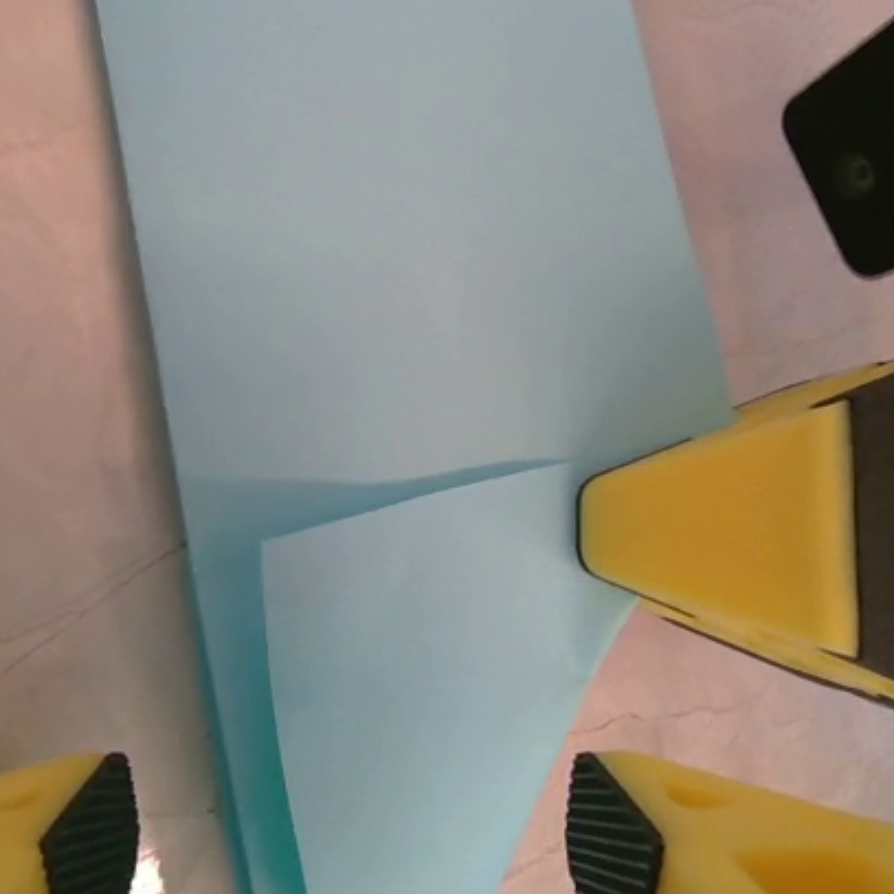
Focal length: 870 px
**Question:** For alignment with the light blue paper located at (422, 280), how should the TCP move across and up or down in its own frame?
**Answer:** 1.2 cm right, then 3.9 cm up.

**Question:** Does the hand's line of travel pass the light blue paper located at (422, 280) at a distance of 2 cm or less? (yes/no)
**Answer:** No.

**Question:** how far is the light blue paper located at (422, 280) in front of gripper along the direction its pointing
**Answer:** Around 7.0 cm.

